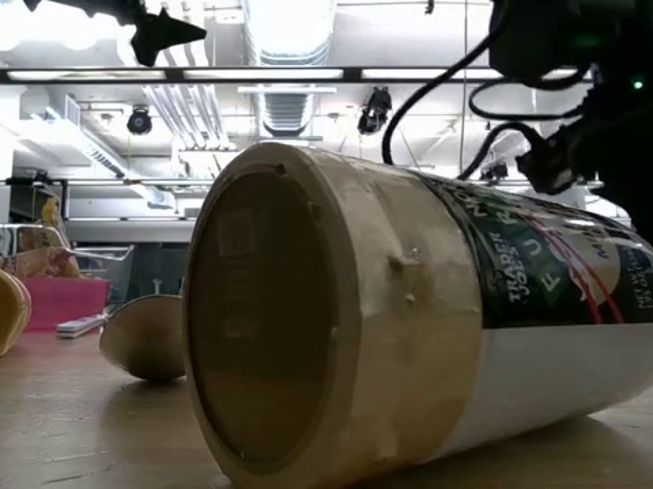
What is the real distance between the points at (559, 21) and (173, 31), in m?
0.447
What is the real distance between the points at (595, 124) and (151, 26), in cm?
50.7
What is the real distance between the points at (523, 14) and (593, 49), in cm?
5.1
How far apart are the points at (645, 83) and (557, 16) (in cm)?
8.2
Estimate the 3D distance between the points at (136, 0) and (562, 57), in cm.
46.6
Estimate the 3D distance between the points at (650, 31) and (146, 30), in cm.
52.0
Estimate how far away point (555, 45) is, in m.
0.275
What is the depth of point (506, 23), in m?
0.295
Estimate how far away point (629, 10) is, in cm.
27.5
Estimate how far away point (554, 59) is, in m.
0.287
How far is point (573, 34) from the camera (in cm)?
27.2
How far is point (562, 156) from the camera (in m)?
0.319
